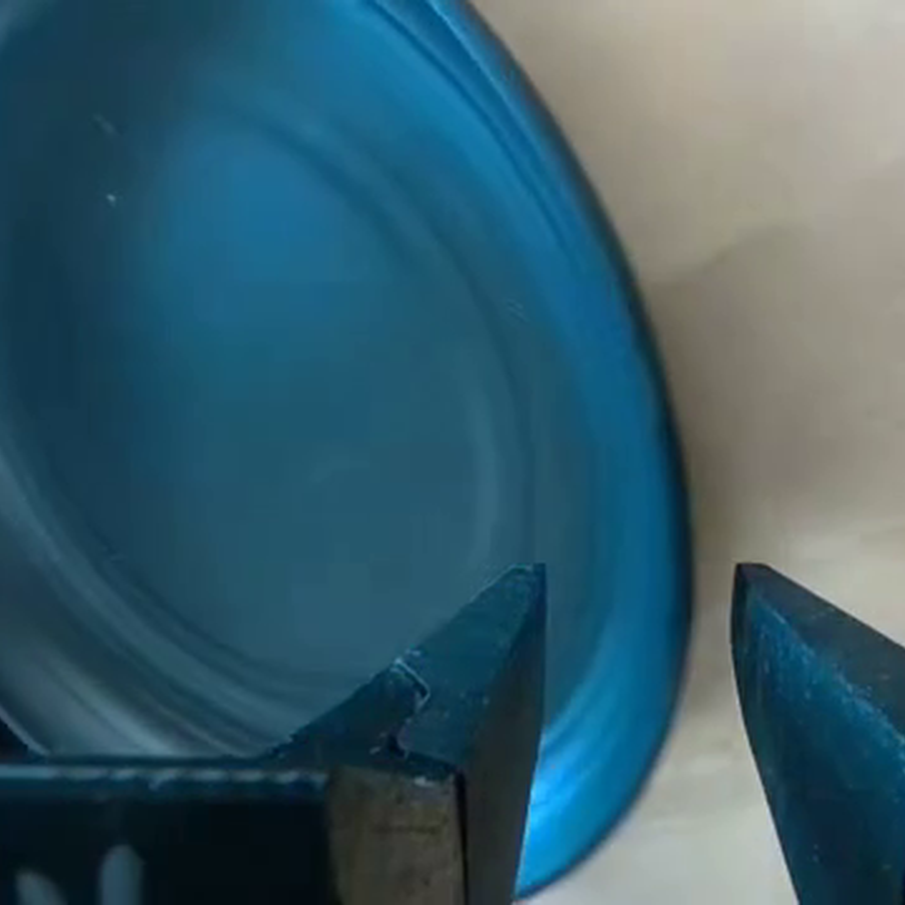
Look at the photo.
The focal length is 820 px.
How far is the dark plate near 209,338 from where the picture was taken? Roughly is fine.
6 in
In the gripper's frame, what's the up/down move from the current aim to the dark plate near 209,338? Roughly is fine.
Up 1 in
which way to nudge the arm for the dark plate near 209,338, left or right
Left
